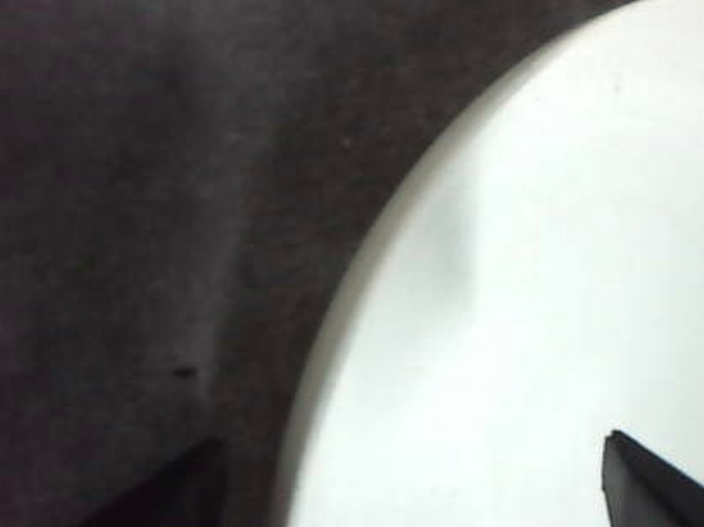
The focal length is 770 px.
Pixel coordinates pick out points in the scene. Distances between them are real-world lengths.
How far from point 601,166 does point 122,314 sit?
11.1cm

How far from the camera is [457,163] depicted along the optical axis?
0.404ft

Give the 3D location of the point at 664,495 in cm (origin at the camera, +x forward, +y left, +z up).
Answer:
(9.4, -3.9, -2.9)

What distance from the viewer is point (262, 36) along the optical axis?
13.1 cm

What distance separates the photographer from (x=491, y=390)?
0.170 metres

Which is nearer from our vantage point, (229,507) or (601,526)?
(229,507)

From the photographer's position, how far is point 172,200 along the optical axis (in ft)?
0.417

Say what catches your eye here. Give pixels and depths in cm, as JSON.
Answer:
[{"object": "desk", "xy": [65, 170], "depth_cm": 11.8}]

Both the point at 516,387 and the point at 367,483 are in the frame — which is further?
the point at 516,387

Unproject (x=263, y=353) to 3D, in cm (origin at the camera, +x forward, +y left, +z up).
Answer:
(14.0, 1.6, -1.6)

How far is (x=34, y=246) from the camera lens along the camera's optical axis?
11.8cm

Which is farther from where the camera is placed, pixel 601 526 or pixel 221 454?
pixel 601 526

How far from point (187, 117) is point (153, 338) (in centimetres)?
3.6

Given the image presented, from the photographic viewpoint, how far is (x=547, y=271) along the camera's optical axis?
0.175 m

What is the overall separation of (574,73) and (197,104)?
77 mm

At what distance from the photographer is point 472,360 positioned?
0.166 meters

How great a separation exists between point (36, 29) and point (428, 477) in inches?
4.38

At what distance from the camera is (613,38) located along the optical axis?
0.150 metres
